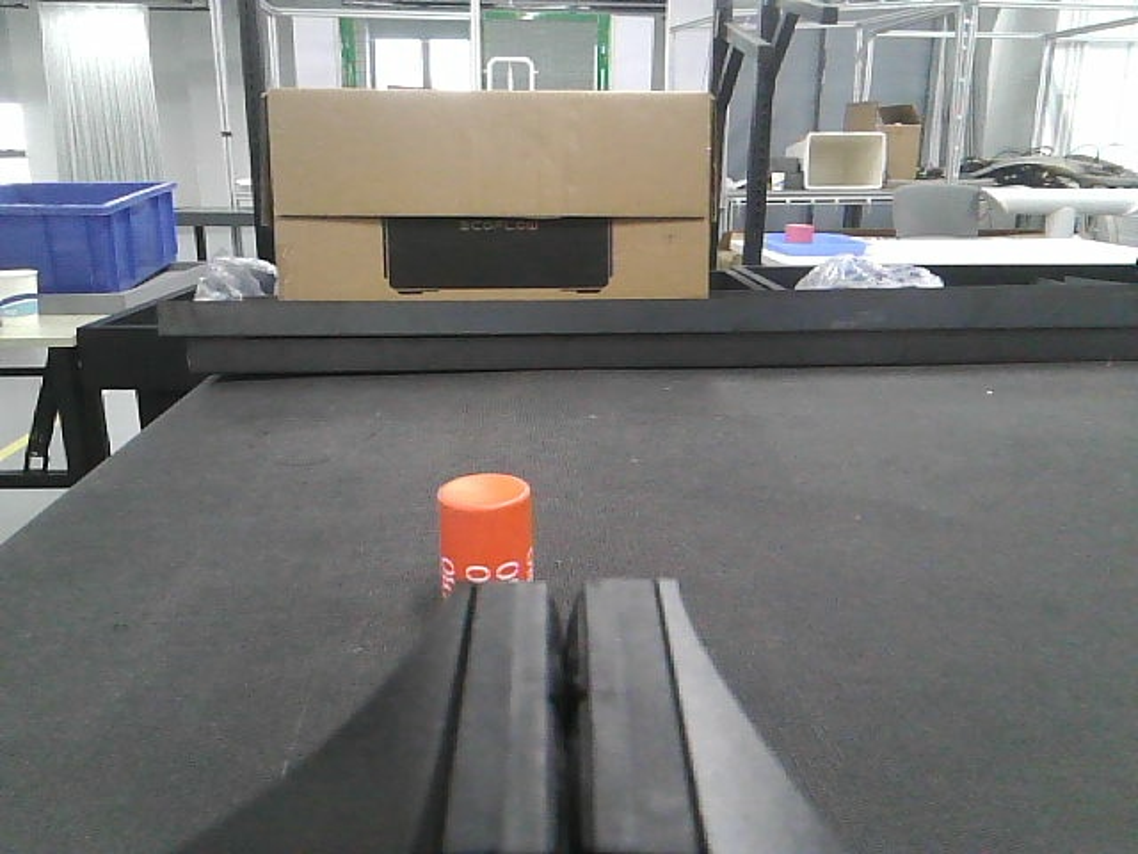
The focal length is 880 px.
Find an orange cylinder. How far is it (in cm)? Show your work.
Position in the image: (486, 532)
Endpoints: (439, 533), (535, 530)
Size in pixels = sqrt((535 - 439)^2 + (533 - 530)^2) = 96 px
Real size: about 4.6 cm
Depth = focal length * real size / size in pixels = 880 * 4.6 / 96 = 42.2 cm
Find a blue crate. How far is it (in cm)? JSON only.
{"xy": [82, 230], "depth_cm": 132.8}
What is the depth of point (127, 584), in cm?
49.1
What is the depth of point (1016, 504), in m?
0.585
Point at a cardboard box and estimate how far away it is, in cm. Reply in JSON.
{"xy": [489, 198], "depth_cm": 88.5}
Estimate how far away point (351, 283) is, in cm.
89.4
